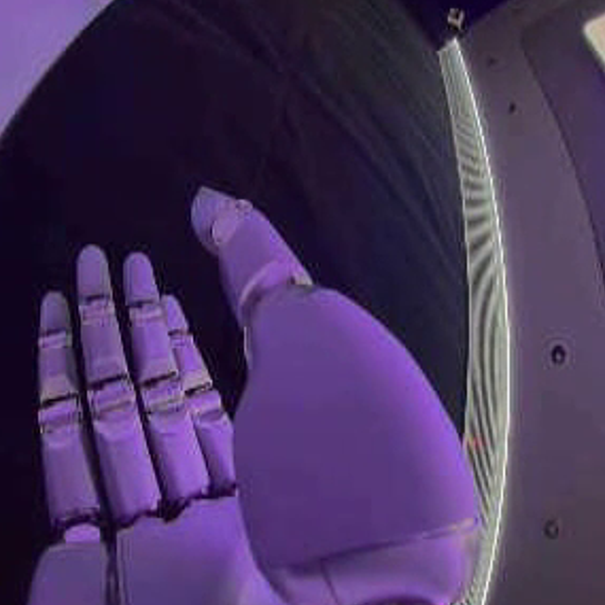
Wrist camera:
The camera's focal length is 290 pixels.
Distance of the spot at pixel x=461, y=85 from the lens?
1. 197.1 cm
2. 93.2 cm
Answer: 1
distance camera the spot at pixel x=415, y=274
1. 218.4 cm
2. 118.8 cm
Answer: 2
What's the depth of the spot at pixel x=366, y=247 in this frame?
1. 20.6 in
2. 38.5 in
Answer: 2
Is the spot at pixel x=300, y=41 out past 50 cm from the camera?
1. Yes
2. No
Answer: 1
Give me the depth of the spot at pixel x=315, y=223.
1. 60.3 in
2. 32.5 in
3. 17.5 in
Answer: 2
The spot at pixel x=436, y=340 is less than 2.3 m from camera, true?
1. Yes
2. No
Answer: 1
